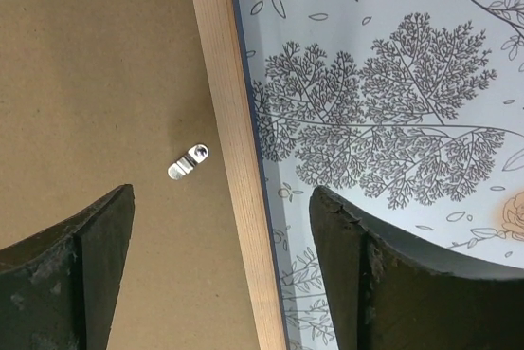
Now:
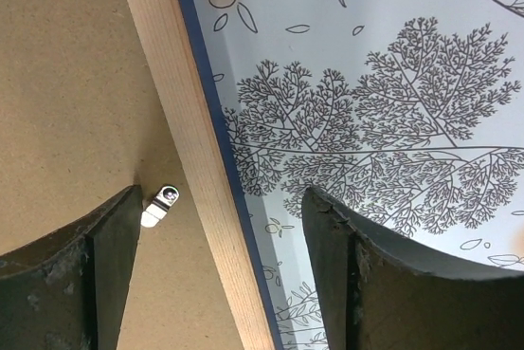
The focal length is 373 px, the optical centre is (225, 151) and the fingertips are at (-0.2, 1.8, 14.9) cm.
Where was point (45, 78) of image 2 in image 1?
[110, 43]
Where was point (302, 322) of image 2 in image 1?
[304, 289]
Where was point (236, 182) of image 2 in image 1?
[257, 144]
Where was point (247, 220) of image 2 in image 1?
[264, 183]
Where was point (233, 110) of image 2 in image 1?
[260, 82]
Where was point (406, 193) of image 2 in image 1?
[400, 165]
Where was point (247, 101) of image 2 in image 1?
[272, 75]
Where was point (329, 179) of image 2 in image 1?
[336, 149]
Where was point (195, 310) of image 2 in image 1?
[210, 268]
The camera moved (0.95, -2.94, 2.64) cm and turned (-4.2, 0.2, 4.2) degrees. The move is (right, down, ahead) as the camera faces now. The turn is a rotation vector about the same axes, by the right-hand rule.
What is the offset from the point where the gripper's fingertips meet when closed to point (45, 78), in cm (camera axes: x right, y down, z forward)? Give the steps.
Same point in image 1: (110, 43)
Lens distortion: small
Without the rotation = (110, 43) rotated by (4.2, -0.2, -4.2) degrees = (97, 22)
Parallax in y = 22 - 78 = -56 px
Pixels from centre = 22 - 151 = -129 px
Depth = (focal length · move down - pixels from centre · move ahead) / parallax = (373 · (-2.94) - (-129) · 2.64) / (-56) = (-1096.62 - (-340.56)) / (-56) = -756.06 / (-56) = 13.5 cm
Right of the camera = (x - centre x) · depth / focal length = (45 - 225) · 13.5 / 373 = -6.5 cm
Down from the camera = (y - centre y) · depth / focal length = (78 - 151) · 13.5 / 373 = -2.6 cm
From the fingertips = (right, down, depth) - fingertips = (-6.5, -2.6, 13.5) - (-0.2, 1.8, 14.9) = (-6.3, -4.4, -1.4) cm
Between the fingers? no
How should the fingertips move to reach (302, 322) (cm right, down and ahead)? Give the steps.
Same point in image 1: (304, 289)
Lens distortion: small
Without the rotation = (304, 289) rotated by (4.2, -0.2, -4.2) degrees = (309, 253)
Parallax in y = 253 - 322 = -69 px
Pixels from centre = 253 - 151 = 102 px
Depth = (focal length · move down - pixels from centre · move ahead) / parallax = (373 · (-2.94) - 102 · 2.64) / (-69) = (-1096.62 - 269.28) / (-69) = -1365.9 / (-69) = 19.8 cm
Right of the camera = (x - centre x) · depth / focal length = (302 - 225) · 19.8 / 373 = 4.1 cm
Down from the camera = (y - centre y) · depth / focal length = (322 - 151) · 19.8 / 373 = 9.1 cm
From the fingertips = (right, down, depth) - fingertips = (4.1, 9.1, 19.8) - (-0.2, 1.8, 14.9) = (4.3, 7.3, 4.9) cm
Between the fingers? no
